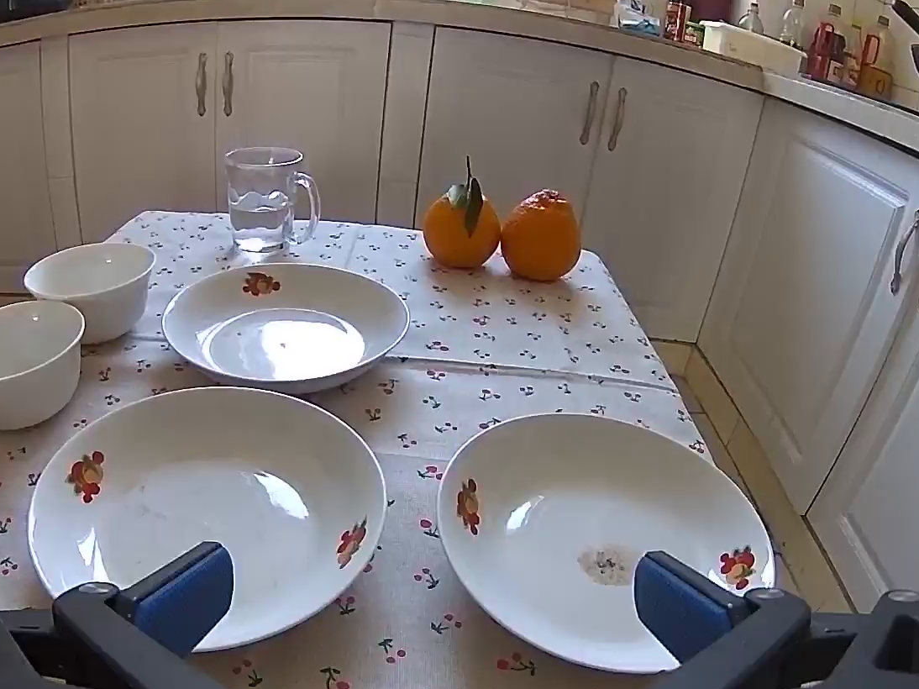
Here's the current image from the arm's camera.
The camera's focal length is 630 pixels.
Prompt: How much jaw opening does the orange at (543, 246) require?
Options: 5.1cm | 8.1cm | 2.0cm | 3.2cm
Response: 8.1cm

Prompt: Given the orange at (543, 246) and the white bowl at (16, 356), return the one farther from the camera.
Options: the orange | the white bowl
Response: the orange

Prompt: What's the depth of the white plate at (552, 507) in this frame?
Options: 66.0cm | 125.8cm | 34.6cm
Response: 34.6cm

